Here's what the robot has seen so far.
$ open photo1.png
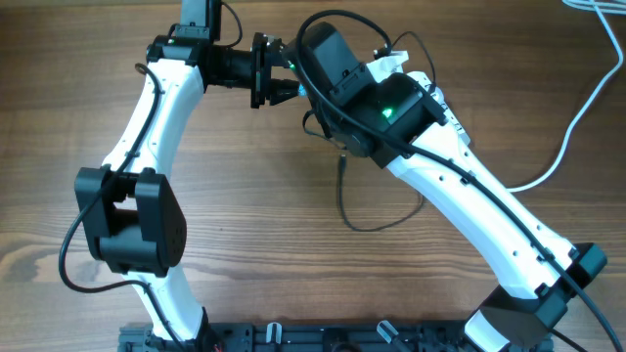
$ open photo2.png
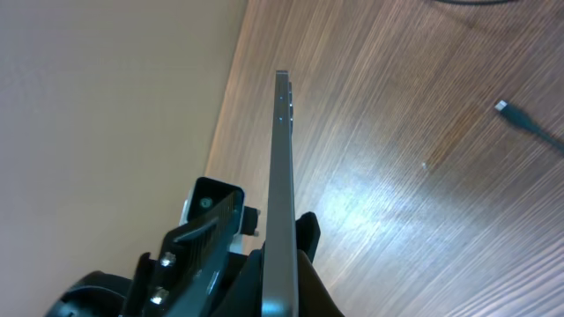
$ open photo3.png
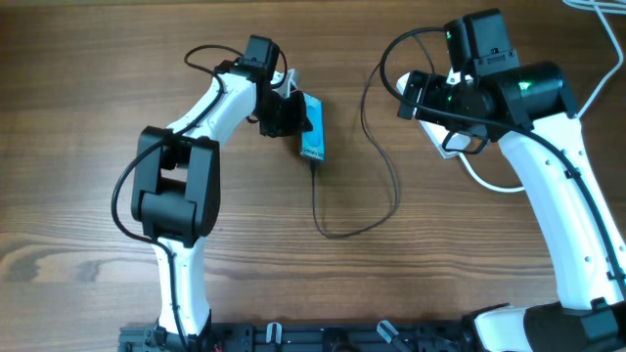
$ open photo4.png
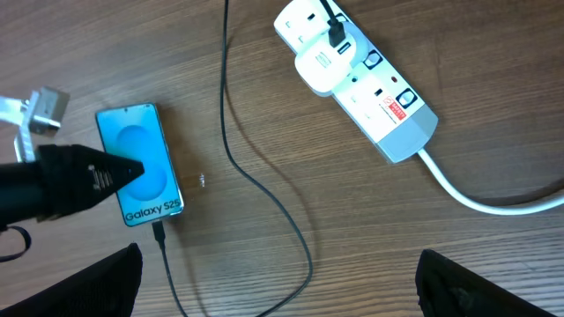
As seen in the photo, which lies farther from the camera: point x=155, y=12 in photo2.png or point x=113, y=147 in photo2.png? point x=113, y=147 in photo2.png
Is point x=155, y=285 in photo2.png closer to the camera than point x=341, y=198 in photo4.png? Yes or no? yes
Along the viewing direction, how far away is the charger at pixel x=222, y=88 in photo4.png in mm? 353 millimetres
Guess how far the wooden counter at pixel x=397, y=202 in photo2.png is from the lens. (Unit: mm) 374 millimetres
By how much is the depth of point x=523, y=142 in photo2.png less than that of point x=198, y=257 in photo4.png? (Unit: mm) 90 millimetres
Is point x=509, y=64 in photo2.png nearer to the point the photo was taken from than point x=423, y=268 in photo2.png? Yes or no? yes
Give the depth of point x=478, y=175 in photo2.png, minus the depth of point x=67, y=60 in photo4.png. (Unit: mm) -90 millimetres
